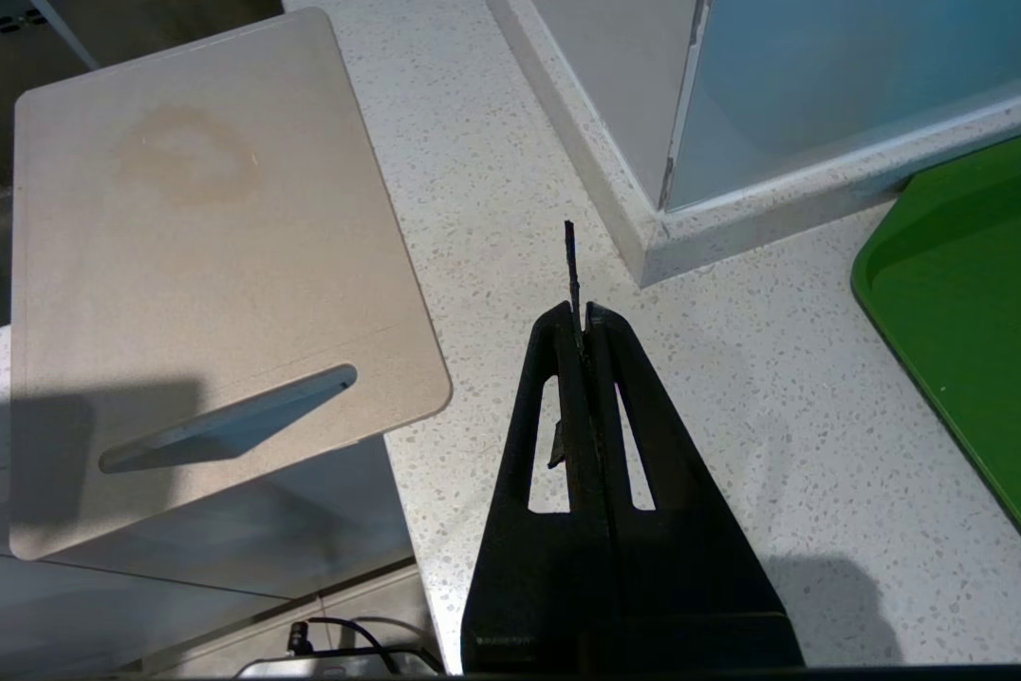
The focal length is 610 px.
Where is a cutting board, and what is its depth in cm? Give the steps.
Position in the image: (200, 276)
Edges: (11, 332), (390, 204)
Apparent size = √((390 - 11)² + (332 - 204)²) = 400 px
True size ≈ 24.7 cm
Depth = focal length × true size / apparent size = 610 × 24.7 / 400 = 37.7 cm
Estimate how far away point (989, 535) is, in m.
0.305
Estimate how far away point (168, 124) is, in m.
0.456
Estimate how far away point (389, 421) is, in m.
0.348
